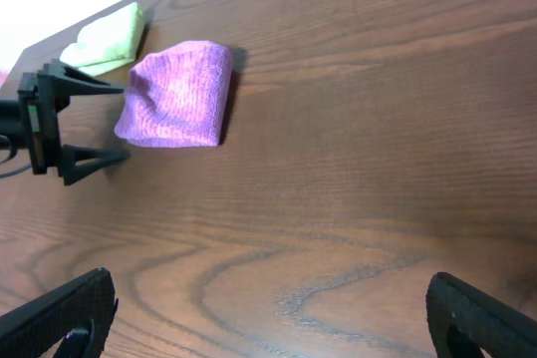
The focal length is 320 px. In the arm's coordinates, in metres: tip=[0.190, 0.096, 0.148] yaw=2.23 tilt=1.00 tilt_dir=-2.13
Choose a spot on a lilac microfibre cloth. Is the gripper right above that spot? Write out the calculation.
Lilac microfibre cloth: at (175, 93)
Spot straight below the gripper: (377, 326)
Error right in the picture ≈ -0.190 m
Error up in the picture ≈ 0.254 m
Picture right, in the arm's axes = (cos(yaw), sin(yaw)) = (cos(2.23), sin(2.23)) = (-0.612, 0.790)
Picture up, in the arm's axes = (-sin(yaw), cos(yaw)) = (-0.790, -0.612)
Move = error right × picture right + error up × picture up = -0.190 × (-0.612, 0.790) + 0.254 × (-0.790, -0.612) = (-0.084, -0.306) m
New position = tip + move = (0.190, 0.096) + (-0.084, -0.306) = (0.106, -0.210) m
Distance to move = √((-0.084)² + (-0.306)²) = 0.317 m
Lined up (within 0.02 m)? 0.317 ≥ 0.02, so no
